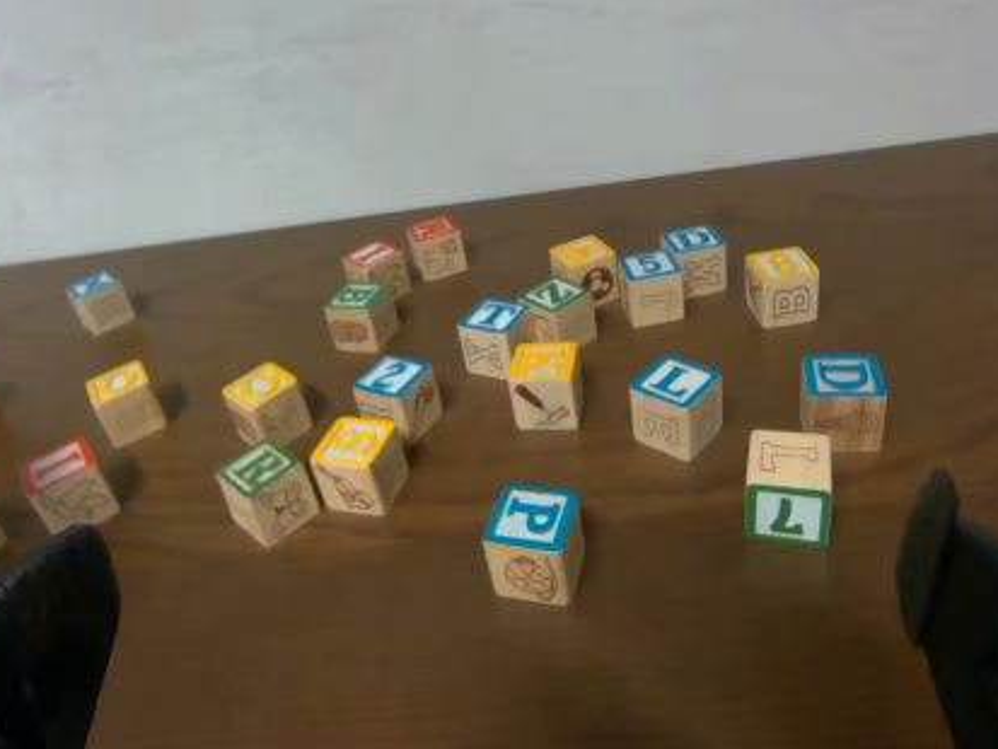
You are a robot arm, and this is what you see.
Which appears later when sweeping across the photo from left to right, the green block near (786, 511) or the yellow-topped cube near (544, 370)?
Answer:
The green block.
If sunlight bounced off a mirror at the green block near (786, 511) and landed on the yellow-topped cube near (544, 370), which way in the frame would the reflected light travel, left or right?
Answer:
Left.
